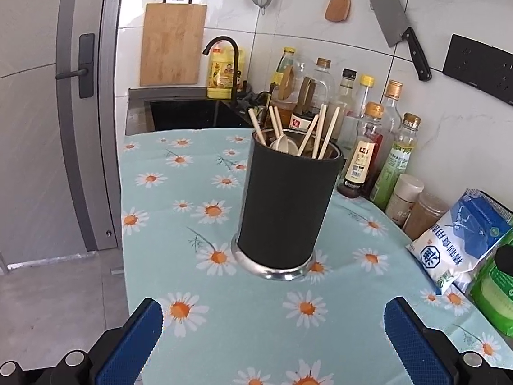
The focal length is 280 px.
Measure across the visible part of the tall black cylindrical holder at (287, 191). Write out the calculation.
Physical size ≈ 9.8 cm
Opposite edges: (243, 199), (324, 215)
Size in the image = √((324 - 243)² + (215 - 199)²) = 83 px
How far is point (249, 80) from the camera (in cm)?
114.7
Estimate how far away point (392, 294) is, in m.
0.36
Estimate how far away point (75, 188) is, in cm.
109.3
